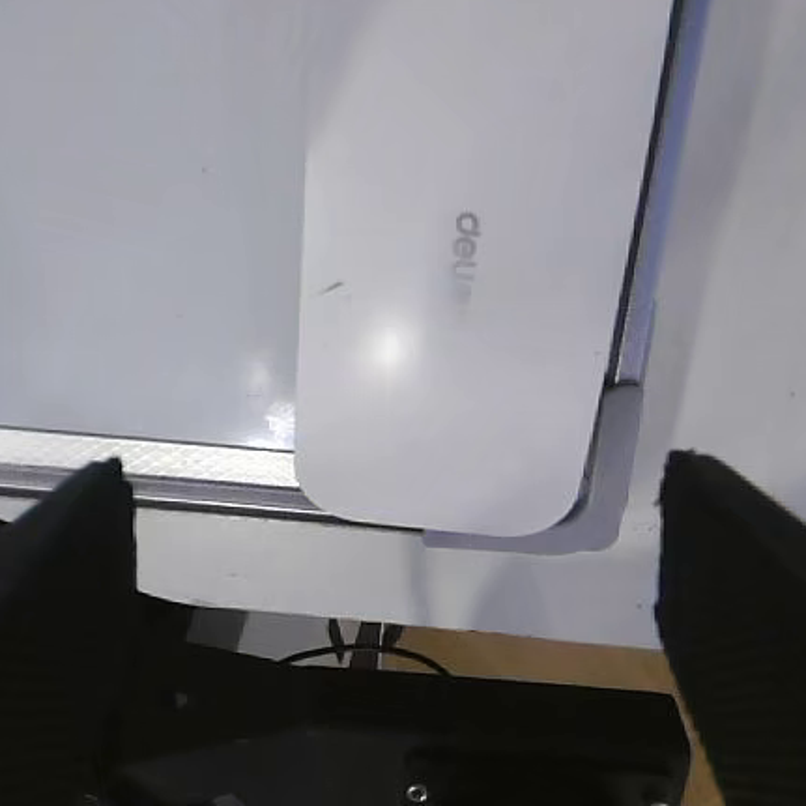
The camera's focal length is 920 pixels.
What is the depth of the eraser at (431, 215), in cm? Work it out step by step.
Actual span ~ 6.3 cm
Endpoints: (304, 209), (632, 226)
Apparent span = sqrt((632 - 304)**2 + (226 - 209)**2) = 328 px
Distance from the camera = focal length * actual span / apparent span = 920 * 6.3 / 328 = 17.7 cm
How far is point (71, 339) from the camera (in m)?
0.228
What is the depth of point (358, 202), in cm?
17.6
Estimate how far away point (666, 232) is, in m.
0.211
